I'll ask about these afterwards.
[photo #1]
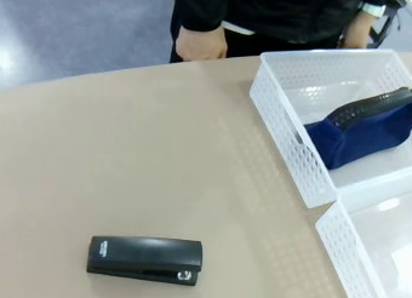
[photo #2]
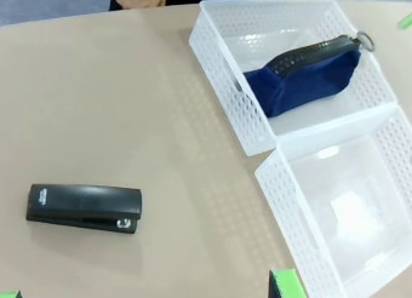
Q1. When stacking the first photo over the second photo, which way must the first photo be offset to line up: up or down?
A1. up

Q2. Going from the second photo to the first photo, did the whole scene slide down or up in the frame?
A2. down

